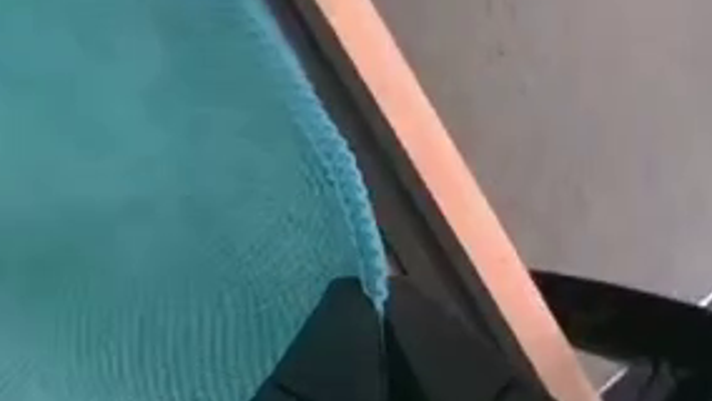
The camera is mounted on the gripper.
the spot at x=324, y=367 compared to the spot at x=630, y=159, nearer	The spot at x=324, y=367
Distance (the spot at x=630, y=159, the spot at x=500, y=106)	0.27m
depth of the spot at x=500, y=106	1.30m
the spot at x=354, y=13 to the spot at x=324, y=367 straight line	0.22m
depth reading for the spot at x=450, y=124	1.27m
